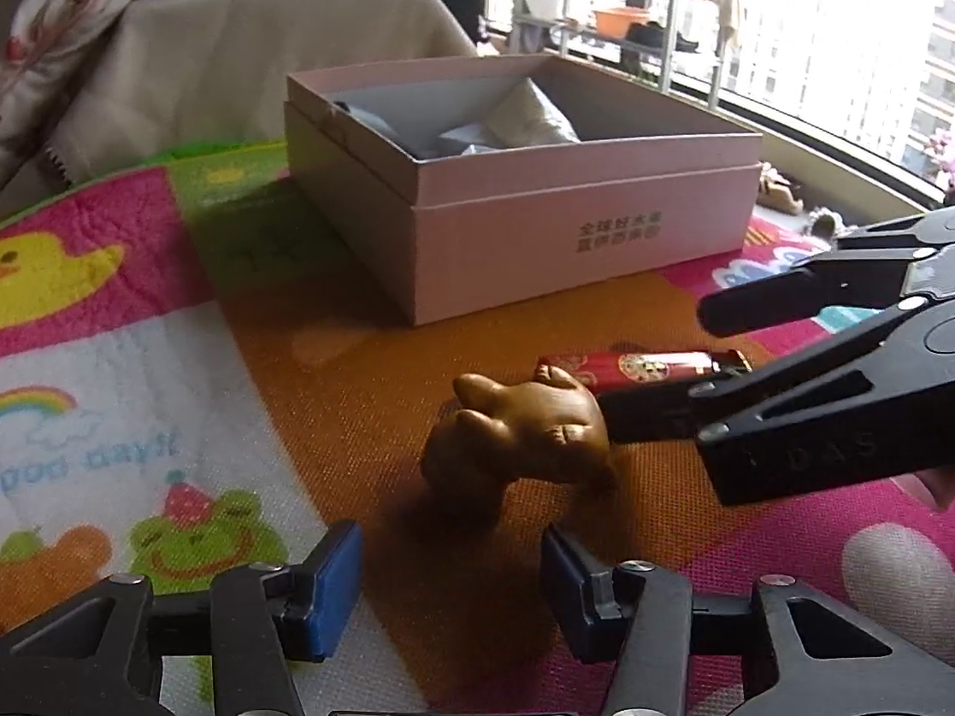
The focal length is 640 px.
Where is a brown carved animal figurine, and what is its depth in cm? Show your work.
Pixel: (517, 437)
Opposite edges: (420, 465), (601, 413)
Span in pixels = √((601 - 420)² + (465 - 413)²) = 188 px
Real span ≈ 4.9 cm
Distance = focal length · real span / span in pixels = 640 · 4.9 / 188 = 16.7 cm
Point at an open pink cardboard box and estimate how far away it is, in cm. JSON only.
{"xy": [534, 241], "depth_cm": 25.0}
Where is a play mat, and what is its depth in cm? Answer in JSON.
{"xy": [64, 369], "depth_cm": 22.3}
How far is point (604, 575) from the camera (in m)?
0.106
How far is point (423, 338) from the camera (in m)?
0.245
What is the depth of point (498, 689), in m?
0.137
